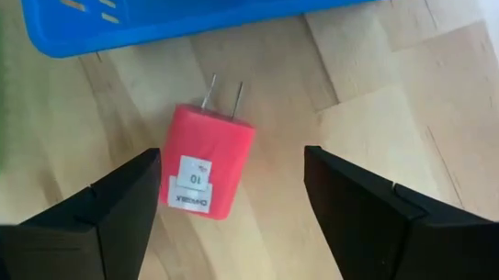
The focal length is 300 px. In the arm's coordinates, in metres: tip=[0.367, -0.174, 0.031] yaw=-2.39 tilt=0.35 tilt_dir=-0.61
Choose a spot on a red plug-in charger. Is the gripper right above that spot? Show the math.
Red plug-in charger: pixel (207, 174)
Spot straight below the gripper: (239, 159)
Error right in the image ≈ -0.012 m
Error up in the image ≈ -0.007 m
Image right, in the arm's axes = (cos(yaw), sin(yaw)) = (cos(-2.39), sin(-2.39)) = (-0.731, -0.683)
Image up, in the arm's axes = (-sin(yaw), cos(yaw)) = (0.683, -0.731)
Move = error right × image right + error up × image up = -0.012 × (-0.731, -0.683) + (-0.007) × (0.683, -0.731) = (0.004, 0.013) m
Goal = tip + move = (0.367, -0.174) + (0.004, 0.013) = (0.371, -0.161) m
Distance to move = √(0.004² + 0.013²) = 0.014 m
Lined up (within 0.02 m)? 0.014 < 0.02, so yes
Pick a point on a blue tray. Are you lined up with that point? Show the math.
Blue tray: pixel (221, 13)
Spot straight below the gripper: (239, 159)
Error right in the image ≈ -0.005 m
Error up in the image ≈ 0.047 m
Image right, in the arm's axes = (cos(yaw), sin(yaw)) = (cos(-2.39), sin(-2.39)) = (-0.731, -0.683)
Image up, in the arm's axes = (-sin(yaw), cos(yaw)) = (0.683, -0.731)
Move = error right × image right + error up × image up = -0.005 × (-0.731, -0.683) + 0.047 × (0.683, -0.731) = (0.036, -0.031) m
Goal = tip + move = (0.367, -0.174) + (0.036, -0.031) = (0.403, -0.205) m
Distance to move = √(0.036² + (-0.031)²) = 0.048 m
Lined up (within 0.02 m)? 0.048 ≥ 0.02, so no
